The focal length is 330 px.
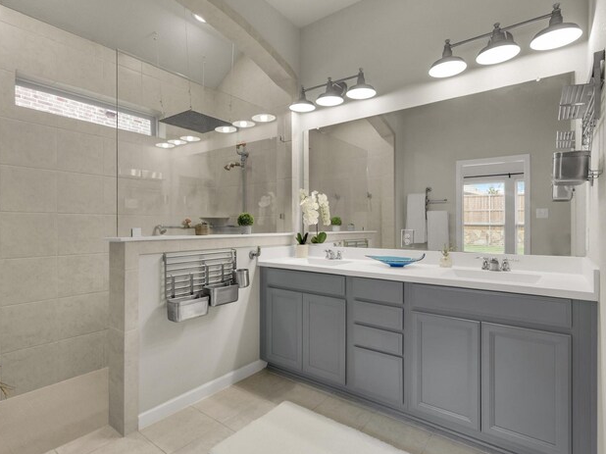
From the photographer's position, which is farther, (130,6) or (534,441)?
(130,6)

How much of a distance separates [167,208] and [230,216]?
57 cm

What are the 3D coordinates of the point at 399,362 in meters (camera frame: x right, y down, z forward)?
(0.60, 0.84, 2.03)

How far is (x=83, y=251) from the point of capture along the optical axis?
274cm

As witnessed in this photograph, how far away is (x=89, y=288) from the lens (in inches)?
110

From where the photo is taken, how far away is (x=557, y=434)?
1558mm

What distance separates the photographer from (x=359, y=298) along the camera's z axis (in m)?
2.22

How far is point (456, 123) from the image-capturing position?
239 cm

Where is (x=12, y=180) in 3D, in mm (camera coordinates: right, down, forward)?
(-2107, -334, 2351)

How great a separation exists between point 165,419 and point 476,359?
1.93 metres

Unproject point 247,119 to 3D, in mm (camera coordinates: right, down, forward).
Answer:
(-514, -1000, 3024)

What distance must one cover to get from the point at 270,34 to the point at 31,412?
3485mm

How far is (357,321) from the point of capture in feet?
7.28

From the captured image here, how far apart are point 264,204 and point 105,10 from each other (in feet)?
6.70

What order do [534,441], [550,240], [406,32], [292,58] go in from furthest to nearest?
[292,58]
[406,32]
[550,240]
[534,441]

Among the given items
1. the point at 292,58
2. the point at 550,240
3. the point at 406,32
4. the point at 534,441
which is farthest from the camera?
the point at 292,58

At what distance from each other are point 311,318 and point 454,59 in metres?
2.08

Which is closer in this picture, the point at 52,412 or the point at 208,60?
the point at 52,412

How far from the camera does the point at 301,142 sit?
11.0 ft

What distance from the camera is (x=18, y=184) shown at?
2.38m

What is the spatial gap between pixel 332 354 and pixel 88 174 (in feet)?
8.12

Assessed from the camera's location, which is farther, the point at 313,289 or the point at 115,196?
the point at 115,196

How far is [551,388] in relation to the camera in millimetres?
1571
